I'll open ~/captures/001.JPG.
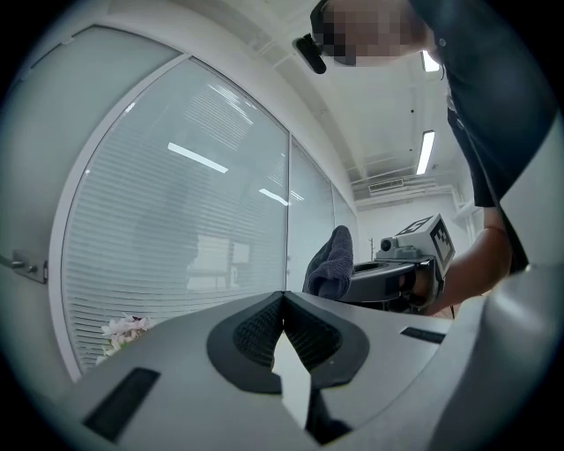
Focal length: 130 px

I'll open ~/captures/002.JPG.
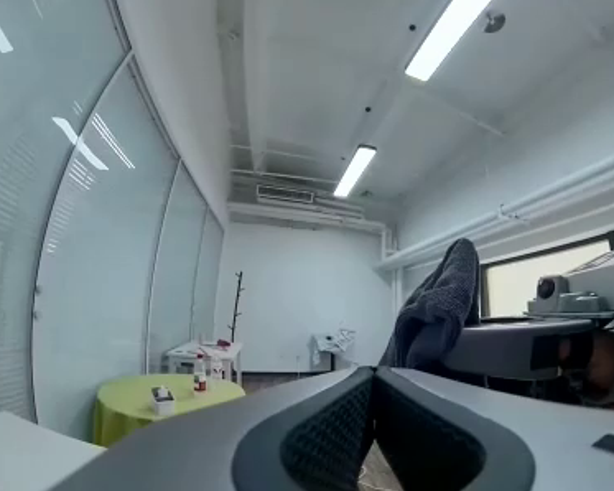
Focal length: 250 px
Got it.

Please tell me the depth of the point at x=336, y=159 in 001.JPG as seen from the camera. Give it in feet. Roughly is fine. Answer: 8 feet.
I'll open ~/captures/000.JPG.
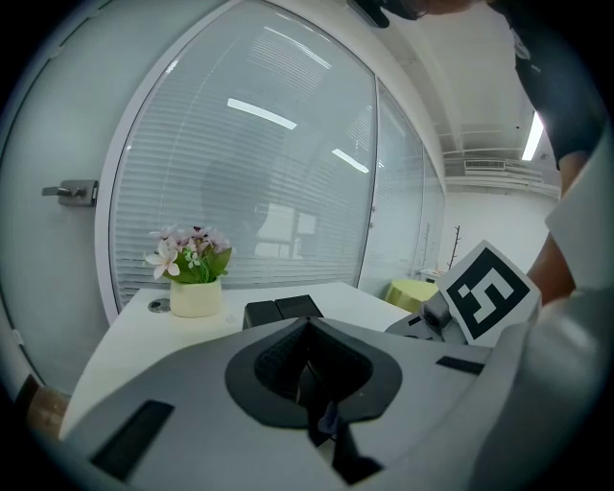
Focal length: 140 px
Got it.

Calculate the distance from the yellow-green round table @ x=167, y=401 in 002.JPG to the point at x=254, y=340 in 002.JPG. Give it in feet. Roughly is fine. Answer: Approximately 9 feet.
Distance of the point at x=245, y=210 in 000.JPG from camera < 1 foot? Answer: no
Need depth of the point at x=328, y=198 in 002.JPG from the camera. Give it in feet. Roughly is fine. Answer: The depth is 13 feet.
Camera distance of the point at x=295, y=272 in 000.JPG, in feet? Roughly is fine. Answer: Roughly 2 feet from the viewpoint.
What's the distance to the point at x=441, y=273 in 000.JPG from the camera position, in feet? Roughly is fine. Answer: Depth: 5 feet.
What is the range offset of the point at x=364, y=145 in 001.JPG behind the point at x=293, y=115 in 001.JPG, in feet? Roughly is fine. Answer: It's 3 feet farther away.
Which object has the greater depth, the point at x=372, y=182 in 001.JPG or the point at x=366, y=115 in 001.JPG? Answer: The point at x=372, y=182 in 001.JPG is deeper.
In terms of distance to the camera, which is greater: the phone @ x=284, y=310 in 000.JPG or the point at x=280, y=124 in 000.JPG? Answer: I'd go with the point at x=280, y=124 in 000.JPG.
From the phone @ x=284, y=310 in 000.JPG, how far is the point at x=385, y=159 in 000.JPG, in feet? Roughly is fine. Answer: 4 feet or so.
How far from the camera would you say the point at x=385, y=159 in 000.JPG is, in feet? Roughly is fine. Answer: I'd say 3 feet.
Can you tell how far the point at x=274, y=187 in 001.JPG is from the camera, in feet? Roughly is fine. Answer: Approximately 3 feet.
